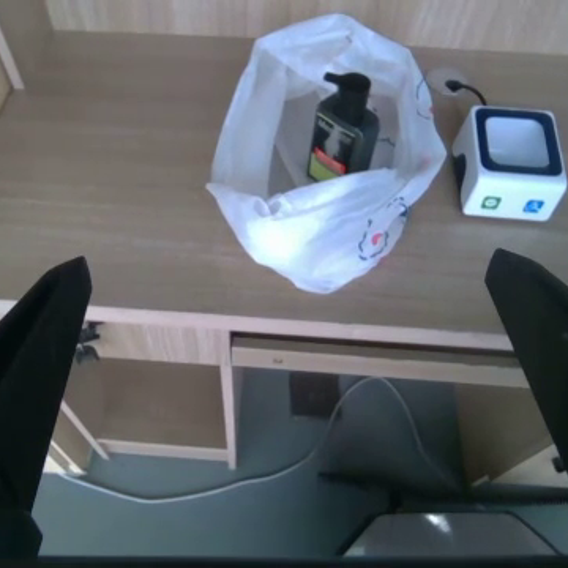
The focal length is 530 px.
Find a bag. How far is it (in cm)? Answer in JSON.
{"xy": [341, 205], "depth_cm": 43.4}
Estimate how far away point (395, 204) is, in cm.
46.5
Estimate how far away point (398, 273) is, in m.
0.522
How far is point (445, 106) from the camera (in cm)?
66.7
